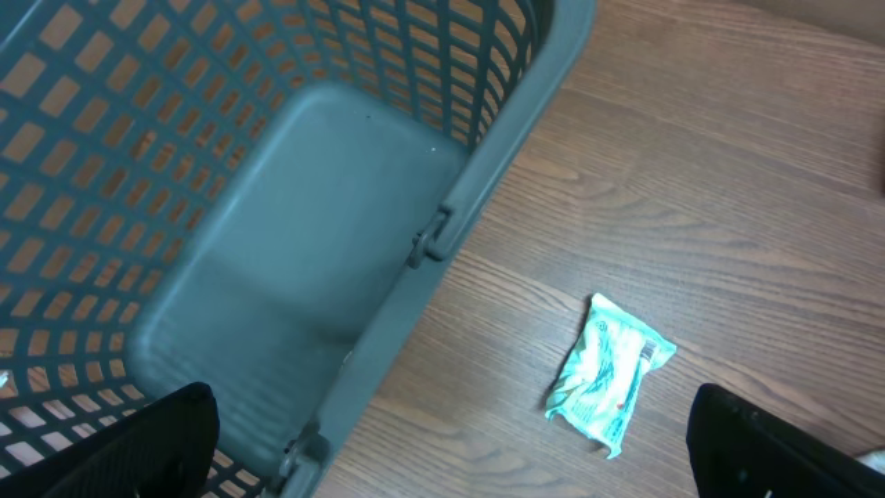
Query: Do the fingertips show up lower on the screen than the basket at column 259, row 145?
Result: Yes.
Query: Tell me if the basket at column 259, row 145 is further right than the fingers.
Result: no
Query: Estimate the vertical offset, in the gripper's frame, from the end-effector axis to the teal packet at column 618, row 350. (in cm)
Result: Shift 18.7 centimeters down.
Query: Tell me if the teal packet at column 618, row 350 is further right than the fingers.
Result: yes
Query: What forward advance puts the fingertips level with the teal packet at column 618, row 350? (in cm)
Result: 25.3 centimeters ahead.
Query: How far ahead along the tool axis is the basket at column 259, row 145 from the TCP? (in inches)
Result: Estimated 15.6 inches.
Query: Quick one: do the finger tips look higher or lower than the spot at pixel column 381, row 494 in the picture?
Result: In the picture, the finger tips appear higher than the spot at pixel column 381, row 494.
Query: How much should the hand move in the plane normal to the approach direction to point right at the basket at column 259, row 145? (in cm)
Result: It's 19.4 centimeters left and 3.5 centimeters down in the gripper's frame.
